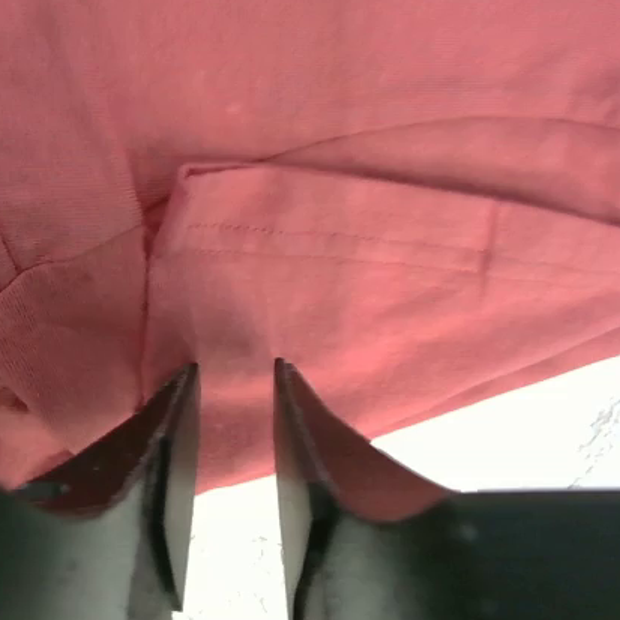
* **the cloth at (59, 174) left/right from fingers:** 3.6 cm to the left
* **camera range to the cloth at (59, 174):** 12.2 cm
